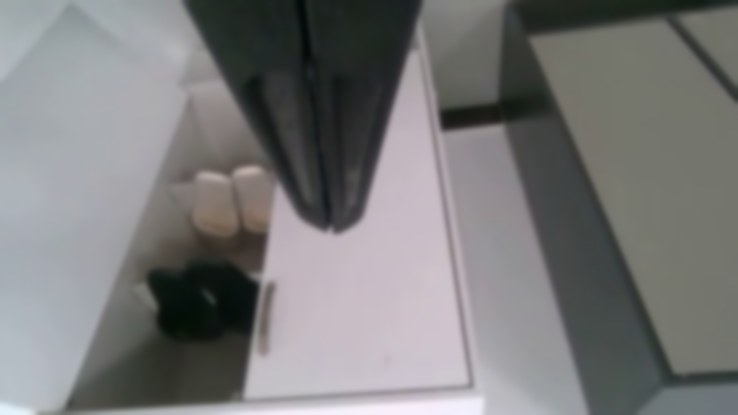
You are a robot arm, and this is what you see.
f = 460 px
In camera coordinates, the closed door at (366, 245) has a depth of 0.528 metres.
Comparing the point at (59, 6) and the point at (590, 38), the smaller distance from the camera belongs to the point at (590, 38).
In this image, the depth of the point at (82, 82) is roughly 0.631 metres.
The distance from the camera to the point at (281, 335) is 0.480 metres.
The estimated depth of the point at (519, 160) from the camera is 0.855 metres.
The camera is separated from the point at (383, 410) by 0.438 metres.
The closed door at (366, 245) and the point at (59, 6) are 0.747 metres apart.
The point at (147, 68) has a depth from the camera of 0.736 metres.
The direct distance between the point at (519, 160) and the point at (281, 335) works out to 0.572 metres.
